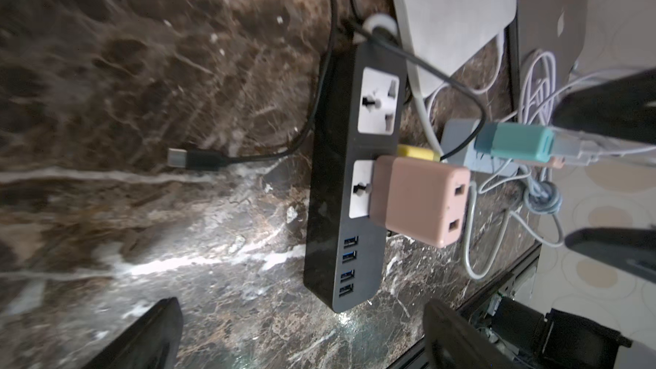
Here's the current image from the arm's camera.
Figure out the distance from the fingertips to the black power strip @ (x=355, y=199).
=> 74 millimeters.
